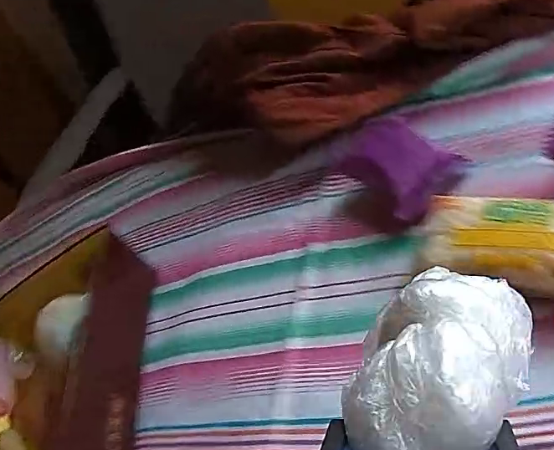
what's the real distance the surface at [387, 161] to the surface at [273, 264]
I need it in inches.

About 3.6 inches.

Depth-wise, the surface at [279, 370] or the surface at [273, 264]: which comes first?

The surface at [279, 370], by the look of it.

Please report the distance between the lens and the surface at [387, 161]. I need it in inches.

Roughly 11.0 inches from the viewpoint.

How far into the scene is the surface at [341, 221], counting from the camera (inches)?

12.0 inches, roughly.

distance the surface at [44, 2] and the surface at [279, 370]
I need it in inches.

Close to 58.8 inches.

